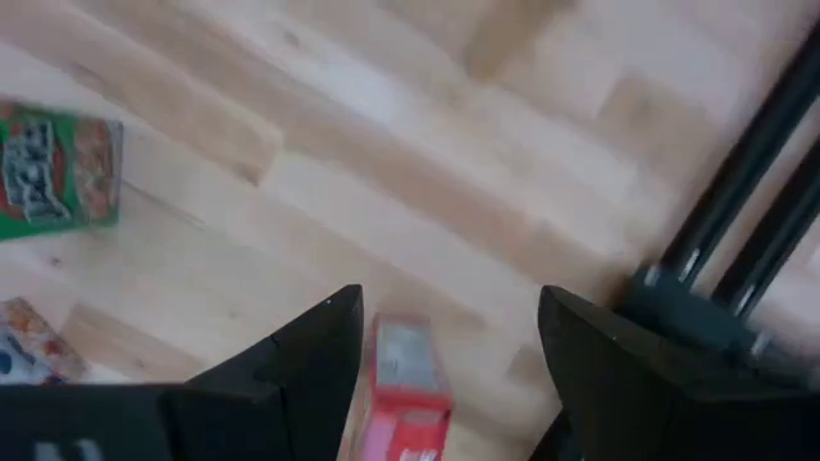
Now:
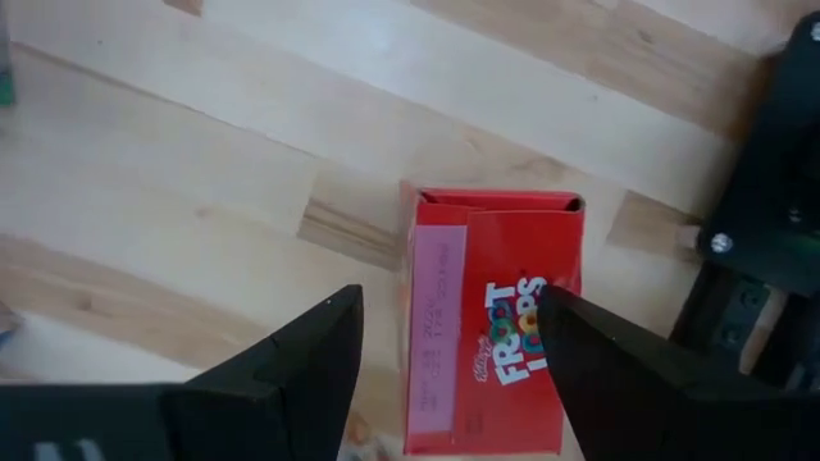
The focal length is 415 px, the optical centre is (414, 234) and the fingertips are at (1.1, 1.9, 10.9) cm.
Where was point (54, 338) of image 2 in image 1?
[107, 379]
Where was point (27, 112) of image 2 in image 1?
[124, 228]
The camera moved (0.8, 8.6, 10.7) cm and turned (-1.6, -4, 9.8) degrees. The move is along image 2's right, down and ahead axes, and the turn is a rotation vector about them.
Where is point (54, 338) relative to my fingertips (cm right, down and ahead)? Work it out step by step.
Same point in image 1: (107, 379)
Lens distortion: small
Corrected for the turn = (107, 379) rotated by (1.6, 4, -9.8) degrees = (178, 405)
Parallax in x = 178 - 54 = 124 px
Pixels from centre = 178 - 414 = -236 px
Depth = (focal length · move right - pixels from centre · move ahead) / parallax = (415 · 0.8 - (-236) · 10.7) / 124 = (332 - (-2525.2)) / 124 = 2857.2 / 124 = 23.0 cm
Right of the camera ≈ -20.2 cm
Down from the camera ≈ 5.9 cm
Offset = (right, down, depth) - fingertips = (-20.2, 5.9, 23.0) - (1.1, 1.9, 10.9) = (-21.3, 4.0, 12.1) cm
Is that point where the fingertips would close? no
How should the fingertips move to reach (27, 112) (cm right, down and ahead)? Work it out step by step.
Same point in image 1: (124, 228)
Lens distortion: small
Corrected for the turn = (124, 228) rotated by (1.6, 4, -9.8) degrees = (167, 262)
Parallax in y = 262 - 112 = 150 px
Pixels from centre = 262 - 234 = 28 px
Depth = (focal length · move down - pixels from centre · move ahead) / parallax = (415 · 8.6 - 28 · 10.7) / 150 = (3569 - 299.6) / 150 = 3269.4 / 150 = 21.8 cm
Right of the camera ≈ -20.6 cm
Down from the camera ≈ -6.5 cm
Offset = (right, down, depth) - fingertips = (-20.6, -6.5, 21.8) - (1.1, 1.9, 10.9) = (-21.7, -8.4, 10.9) cm
Is that point where the fingertips would close? no
